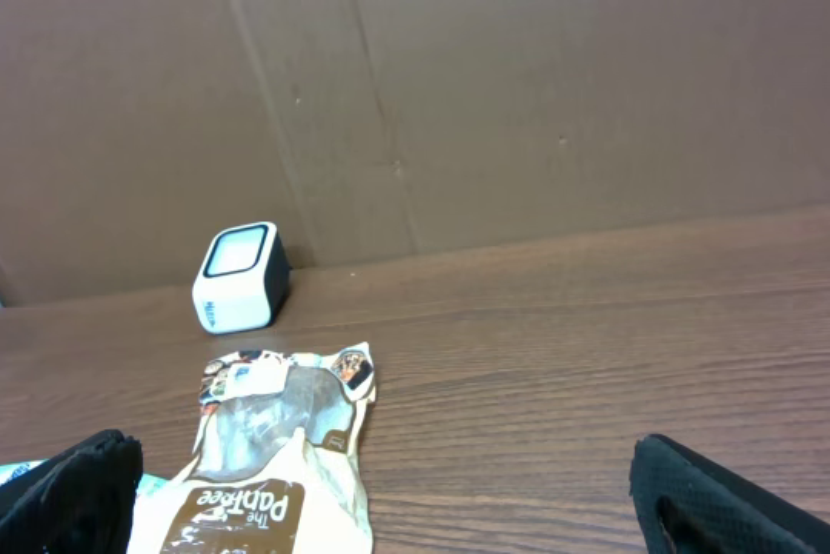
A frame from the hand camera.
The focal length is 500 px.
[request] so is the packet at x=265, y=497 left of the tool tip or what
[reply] yes
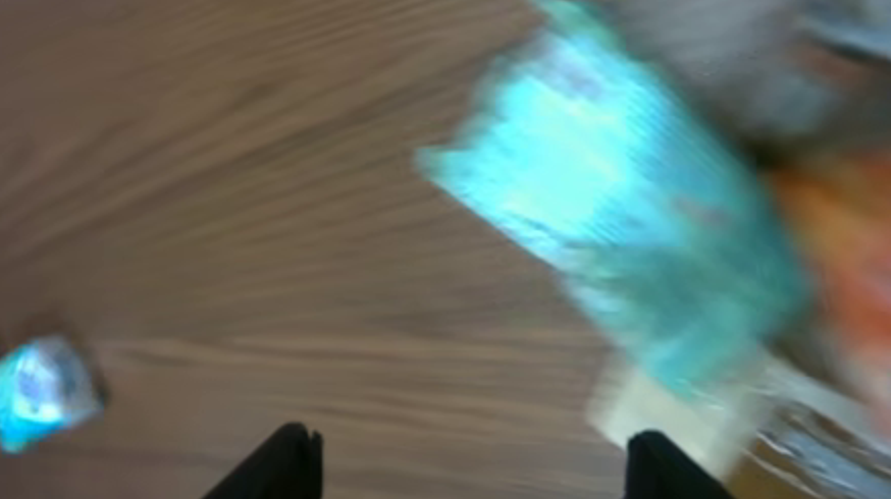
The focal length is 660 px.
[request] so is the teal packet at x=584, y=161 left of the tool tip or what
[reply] no
